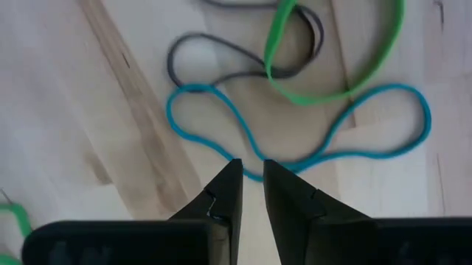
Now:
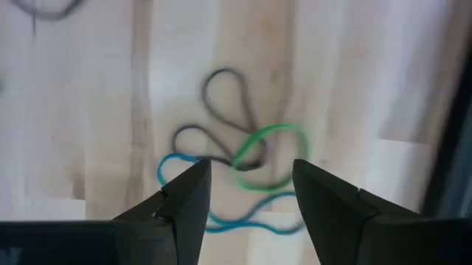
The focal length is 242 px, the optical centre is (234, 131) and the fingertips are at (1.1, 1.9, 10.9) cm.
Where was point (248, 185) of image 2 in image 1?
[306, 97]
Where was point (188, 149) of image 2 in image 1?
[194, 74]
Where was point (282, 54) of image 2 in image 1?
out of view
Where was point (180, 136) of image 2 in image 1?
[176, 60]
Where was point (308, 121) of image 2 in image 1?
out of view
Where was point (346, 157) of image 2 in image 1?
out of view
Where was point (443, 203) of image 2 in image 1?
out of view
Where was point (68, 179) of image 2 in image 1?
[85, 163]
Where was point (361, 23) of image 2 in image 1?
out of view
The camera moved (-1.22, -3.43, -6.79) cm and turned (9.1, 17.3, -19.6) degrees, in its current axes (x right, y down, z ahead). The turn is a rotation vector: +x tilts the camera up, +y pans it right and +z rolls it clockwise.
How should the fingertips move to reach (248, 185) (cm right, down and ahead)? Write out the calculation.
Match in image 1: (306, 97)
Lens distortion: small
With the camera's turn undone = (306, 97) rotated by (-9.1, -17.3, 19.6) degrees = (232, 149)
Disparity in y = 149 - 185 = -36 px
Pixels from centre = 149 - 131 = 18 px
Depth = (focal length × move down - pixels from centre × move ahead) / disparity = (242 × (-3.43) - 18 × (-6.79)) / (-36) = (-830.06 - (-122.22)) / (-36) = -707.84 / (-36) = 19.7 cm
Right of the camera = (x - centre x) × depth / focal length = (248 - 234) × 19.7 / 242 = 1.1 cm
Down from the camera = (y - centre y) × depth / focal length = (185 - 131) × 19.7 / 242 = 4.4 cm
From the fingertips = (right, down, depth) - fingertips = (1.1, 4.4, 19.7) - (1.1, 1.9, 10.9) = (0.0, 2.5, 8.8) cm
Between the fingers? no
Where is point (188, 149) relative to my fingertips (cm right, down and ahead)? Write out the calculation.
Match in image 1: (194, 74)
Lens distortion: small
With the camera's turn undone = (194, 74) rotated by (-9.1, -17.3, 19.6) degrees = (133, 86)
Disparity in y = 86 - 149 = -63 px
Pixels from centre = 86 - 131 = -45 px
Depth = (focal length × move down - pixels from centre × move ahead) / disparity = (242 × (-3.43) - (-45) × (-6.79)) / (-63) = (-830.06 - 305.55) / (-63) = -1135.61 / (-63) = 18.0 cm
Right of the camera = (x - centre x) × depth / focal length = (188 - 234) × 18.0 / 242 = -3.4 cm
Down from the camera = (y - centre y) × depth / focal length = (149 - 131) × 18.0 / 242 = 1.3 cm
From the fingertips = (right, down, depth) - fingertips = (-3.4, 1.3, 18.0) - (1.1, 1.9, 10.9) = (-4.5, -0.6, 7.1) cm
Between the fingers? no
